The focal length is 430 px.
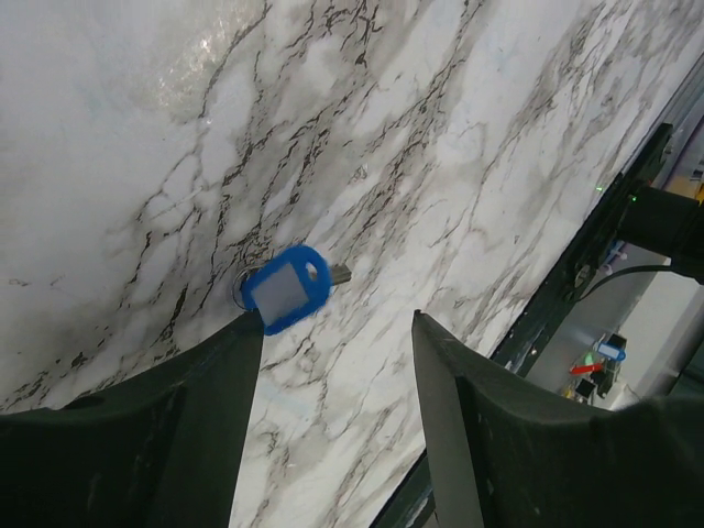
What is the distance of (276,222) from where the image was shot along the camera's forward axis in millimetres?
158

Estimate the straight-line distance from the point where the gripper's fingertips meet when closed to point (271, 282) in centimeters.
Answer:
2.8

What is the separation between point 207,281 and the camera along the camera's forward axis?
0.148 meters

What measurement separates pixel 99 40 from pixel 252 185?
0.188 feet

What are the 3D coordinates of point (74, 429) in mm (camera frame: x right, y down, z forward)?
(-34, 19, 51)

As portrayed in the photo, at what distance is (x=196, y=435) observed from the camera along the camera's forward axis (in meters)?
0.088

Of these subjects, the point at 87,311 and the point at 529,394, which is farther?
the point at 87,311

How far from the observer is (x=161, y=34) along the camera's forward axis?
107 millimetres

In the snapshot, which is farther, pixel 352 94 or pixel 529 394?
pixel 352 94

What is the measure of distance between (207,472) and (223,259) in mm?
74

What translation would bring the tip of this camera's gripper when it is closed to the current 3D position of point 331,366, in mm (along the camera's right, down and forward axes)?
(-6, 32, 74)

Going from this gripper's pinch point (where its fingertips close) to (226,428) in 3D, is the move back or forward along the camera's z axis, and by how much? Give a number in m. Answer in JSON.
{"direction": "back", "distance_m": 0.042}

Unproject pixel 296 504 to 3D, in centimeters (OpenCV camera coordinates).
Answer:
(-3.6, 14.3, 26.1)

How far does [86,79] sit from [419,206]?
0.150 m

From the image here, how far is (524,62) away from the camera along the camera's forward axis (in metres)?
0.225

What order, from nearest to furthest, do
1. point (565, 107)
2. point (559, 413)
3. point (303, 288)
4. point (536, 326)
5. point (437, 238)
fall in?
point (559, 413) → point (303, 288) → point (437, 238) → point (565, 107) → point (536, 326)

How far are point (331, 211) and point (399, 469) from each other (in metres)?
0.269

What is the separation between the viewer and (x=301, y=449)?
239 millimetres

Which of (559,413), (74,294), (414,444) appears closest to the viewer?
(559,413)

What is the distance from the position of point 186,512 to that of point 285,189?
0.342ft

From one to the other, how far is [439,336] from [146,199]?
0.091 metres

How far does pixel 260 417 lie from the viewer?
0.200 m

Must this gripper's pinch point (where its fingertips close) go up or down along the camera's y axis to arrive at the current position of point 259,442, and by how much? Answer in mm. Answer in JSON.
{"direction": "down", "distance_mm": 66}

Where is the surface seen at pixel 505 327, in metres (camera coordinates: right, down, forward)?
(0.136, 0.052, 0.389)

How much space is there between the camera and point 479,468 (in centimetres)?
7.1

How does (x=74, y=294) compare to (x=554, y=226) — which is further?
(x=554, y=226)

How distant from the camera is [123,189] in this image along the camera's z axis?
4.60 inches
